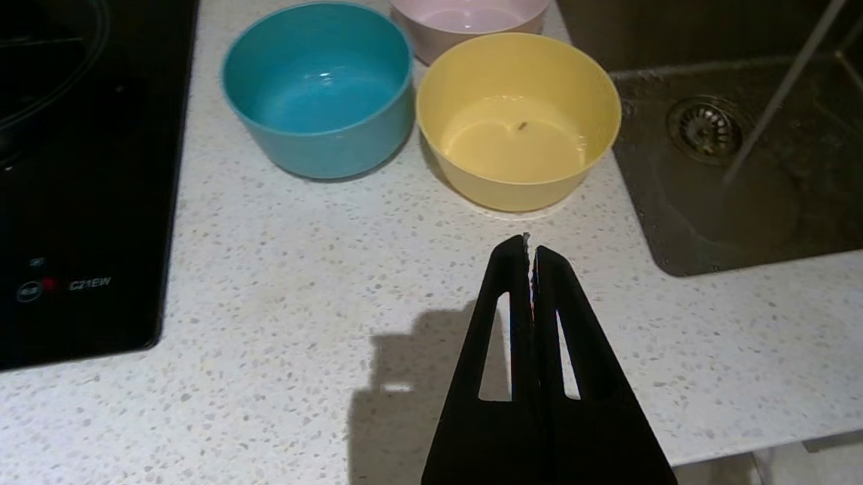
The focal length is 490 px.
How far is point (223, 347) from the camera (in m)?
0.27
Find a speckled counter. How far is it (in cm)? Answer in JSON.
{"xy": [296, 300], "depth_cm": 28.8}
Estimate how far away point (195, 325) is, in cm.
27.9
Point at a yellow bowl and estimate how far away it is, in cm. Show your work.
Position in the image: (518, 120)
Edge pixels: (453, 185), (572, 47)
Size in pixels = sqrt((572 - 453)^2 + (185 - 47)^2) = 182 px
Real size: about 11.8 cm
Depth = focal length * real size / size in pixels = 490 * 11.8 / 182 = 31.8 cm
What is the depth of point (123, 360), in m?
0.27
